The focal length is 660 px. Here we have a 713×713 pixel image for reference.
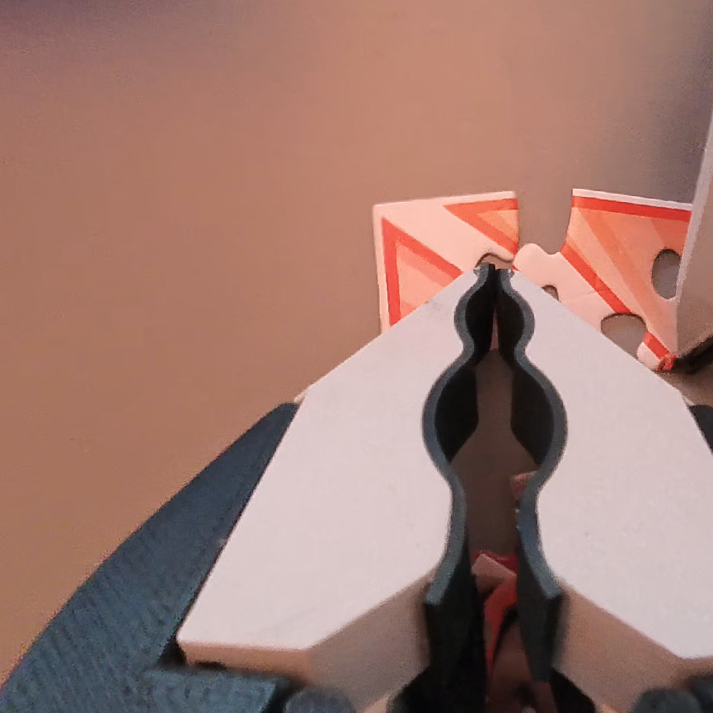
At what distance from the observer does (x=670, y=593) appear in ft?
0.21

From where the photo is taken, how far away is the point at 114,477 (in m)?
0.16

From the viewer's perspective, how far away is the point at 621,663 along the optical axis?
0.205 ft

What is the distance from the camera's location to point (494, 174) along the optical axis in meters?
0.15

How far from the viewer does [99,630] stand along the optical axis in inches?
2.88

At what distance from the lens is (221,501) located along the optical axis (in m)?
0.09

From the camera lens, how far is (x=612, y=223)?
146mm

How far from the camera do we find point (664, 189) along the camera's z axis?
0.14 m
